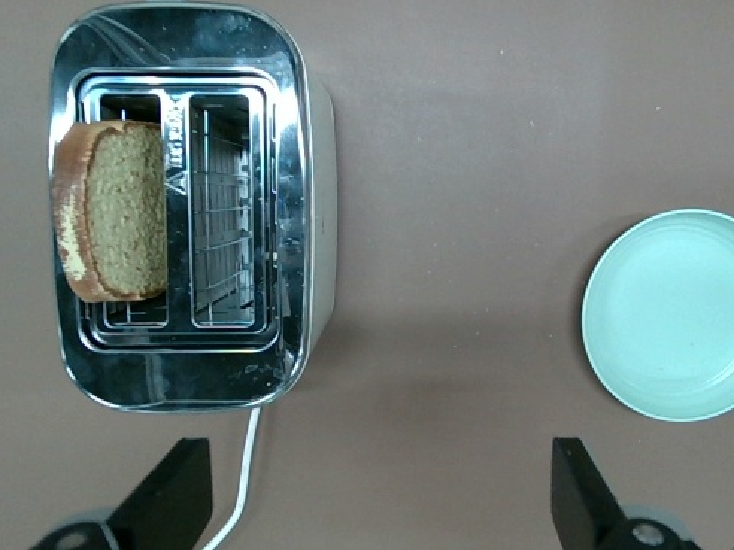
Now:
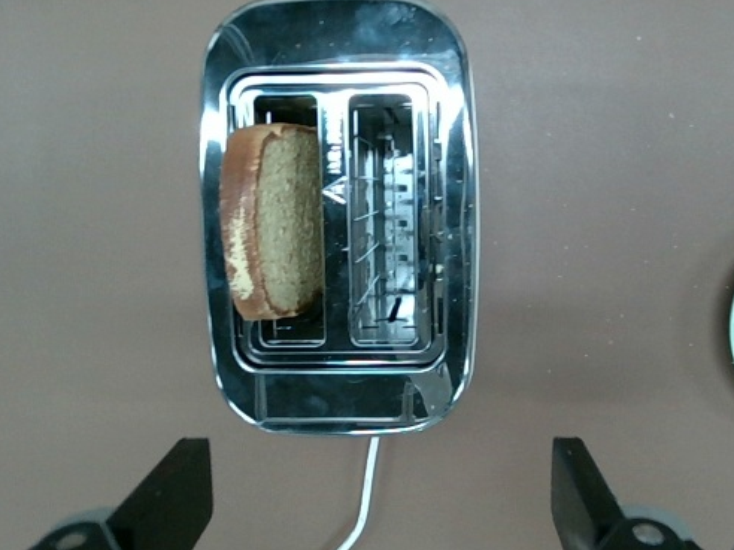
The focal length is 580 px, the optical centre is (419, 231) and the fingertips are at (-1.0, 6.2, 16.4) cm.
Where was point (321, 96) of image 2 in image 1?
[164, 95]
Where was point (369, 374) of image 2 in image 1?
[208, 354]
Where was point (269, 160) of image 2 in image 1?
[106, 152]
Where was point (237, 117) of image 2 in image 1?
[86, 113]
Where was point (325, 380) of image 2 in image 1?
[167, 360]
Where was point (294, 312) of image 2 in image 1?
[139, 296]
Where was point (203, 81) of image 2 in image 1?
[52, 79]
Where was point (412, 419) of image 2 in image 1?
[250, 396]
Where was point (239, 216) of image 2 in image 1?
[69, 202]
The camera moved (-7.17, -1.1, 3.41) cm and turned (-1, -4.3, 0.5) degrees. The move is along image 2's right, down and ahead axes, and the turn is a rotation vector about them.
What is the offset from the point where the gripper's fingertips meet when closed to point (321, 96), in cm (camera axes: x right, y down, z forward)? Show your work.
Match in image 1: (164, 95)
Lens distortion: small
With the camera's turn undone = (164, 95) rotated by (1, 4.3, -0.5) degrees = (212, 90)
Shift in x = 212 - 321 = -109 px
Pixels from centre = 212 - 419 = -207 px
Depth = (focal length * move right - pixels from centre * move ahead) / shift = (580 * (-7.17) - (-207) * 3.41) / (-109) = (-4158.6 - (-705.87)) / (-109) = -3452.73 / (-109) = 31.7 cm
Right of the camera = (x - centre x) * depth / focal length = (321 - 419) * 31.7 / 580 = -5.4 cm
Down from the camera = (y - centre y) * depth / focal length = (96 - 231) * 31.7 / 580 = -7.4 cm
From the fingertips = (right, down, depth) - fingertips = (-5.4, -7.4, 31.7) - (-1.0, 6.2, 16.4) = (-4.4, -13.6, 15.3) cm
If I closed now, would that point be between the fingertips? no
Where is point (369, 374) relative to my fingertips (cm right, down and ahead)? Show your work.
Match in image 1: (208, 354)
Lens distortion: small
With the camera's turn undone = (208, 354) rotated by (1, 4.3, -0.5) degrees = (258, 342)
Shift in x = 258 - 369 = -111 px
Pixels from centre = 258 - 419 = -161 px
Depth = (focal length * move right - pixels from centre * move ahead) / shift = (580 * (-7.17) - (-161) * 3.41) / (-111) = (-4158.6 - (-549.01)) / (-111) = -3609.59 / (-111) = 32.5 cm
Right of the camera = (x - centre x) * depth / focal length = (369 - 419) * 32.5 / 580 = -2.8 cm
Down from the camera = (y - centre y) * depth / focal length = (374 - 231) * 32.5 / 580 = 8.0 cm
From the fingertips = (right, down, depth) - fingertips = (-2.8, 8.0, 32.5) - (-1.0, 6.2, 16.4) = (-1.8, 1.8, 16.1) cm
If I closed now, would that point be between the fingertips? no
